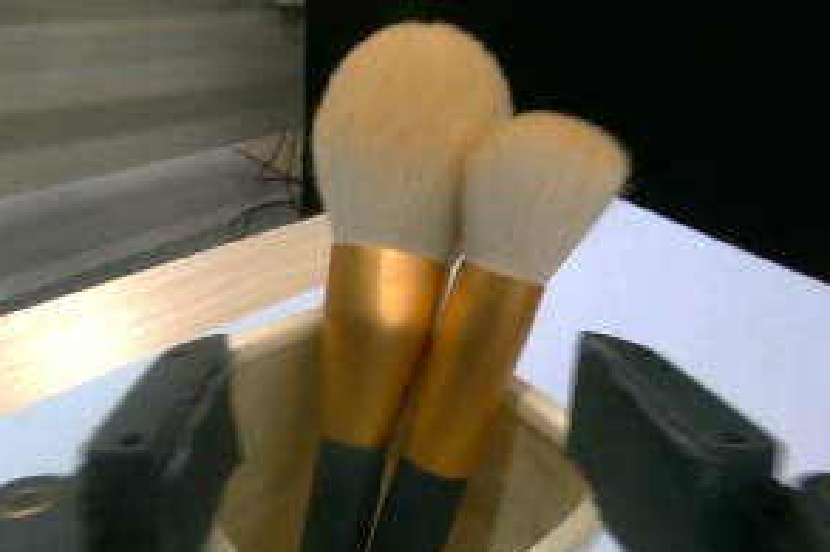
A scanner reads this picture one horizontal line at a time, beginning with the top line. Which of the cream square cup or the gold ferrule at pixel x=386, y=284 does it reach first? The gold ferrule.
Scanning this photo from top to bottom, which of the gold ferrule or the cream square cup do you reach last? The cream square cup.
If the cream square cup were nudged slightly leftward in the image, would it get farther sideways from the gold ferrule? No.
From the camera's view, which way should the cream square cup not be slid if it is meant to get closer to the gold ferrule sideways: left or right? Right.
